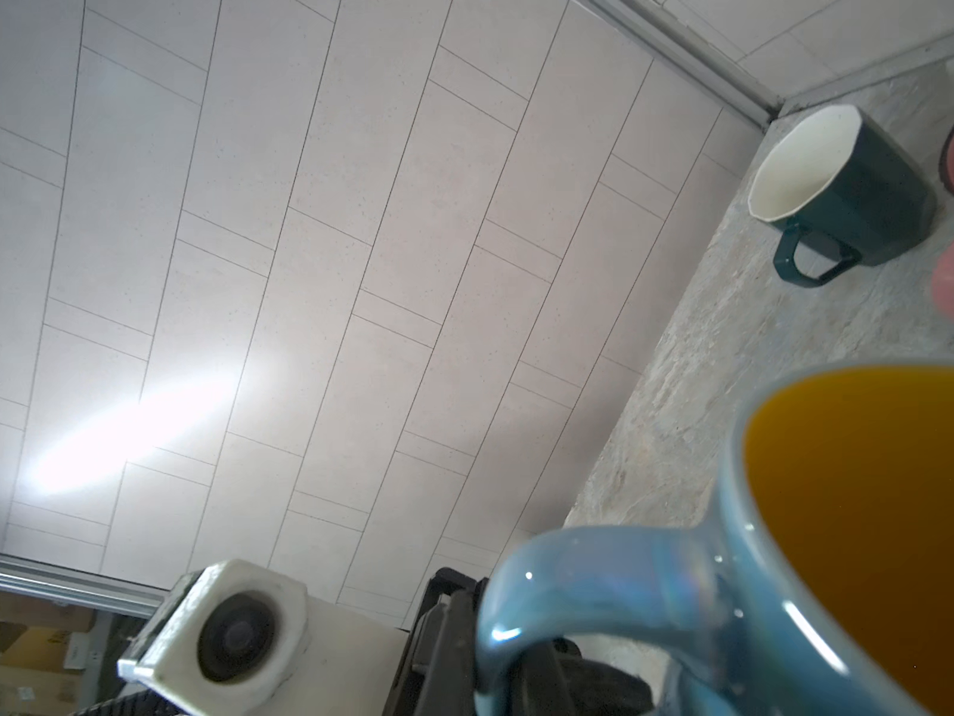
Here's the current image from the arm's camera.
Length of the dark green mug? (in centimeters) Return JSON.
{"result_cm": 12.3}
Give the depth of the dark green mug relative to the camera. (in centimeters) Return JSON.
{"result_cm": 28.3}
